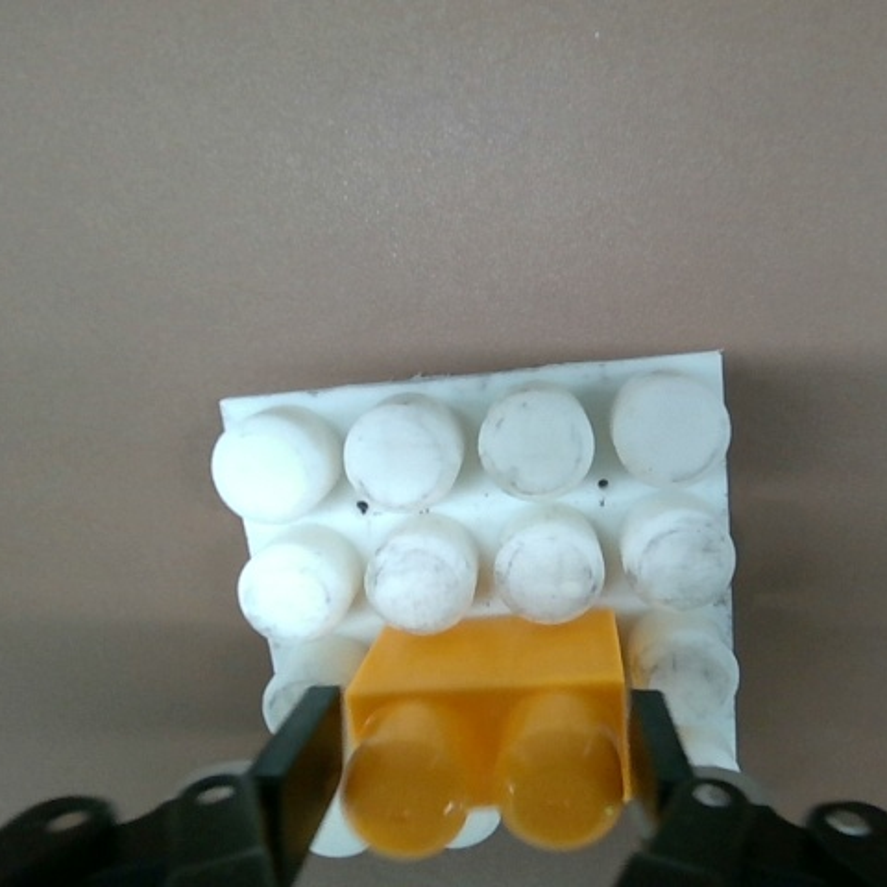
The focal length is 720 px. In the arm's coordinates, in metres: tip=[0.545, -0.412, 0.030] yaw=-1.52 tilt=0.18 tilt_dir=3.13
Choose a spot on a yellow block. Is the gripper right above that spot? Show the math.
Yellow block: at (488, 721)
Going straight down, the gripper lands at: (485, 722)
Offset right in the image ≈ 0.001 m
Offset up in the image ≈ 0.006 m
Image right, in the arm's axes = (cos(yaw), sin(yaw)) = (cos(-1.52), sin(-1.52)) = (0.051, -0.999)
Image up, in the arm's axes = (-sin(yaw), cos(yaw)) = (0.999, 0.051)
Move = offset right × image right + offset up × image up = 0.001 × (0.051, -0.999) + 0.006 × (0.999, 0.051) = (0.006, -0.001) m
Goal = tip + move = (0.545, -0.412) + (0.006, -0.001) = (0.551, -0.413) m
Distance to move = √(0.006² + (-0.001)²) = 0.006 m
Lined up (within 0.02 m)? 0.006 < 0.02, so yes
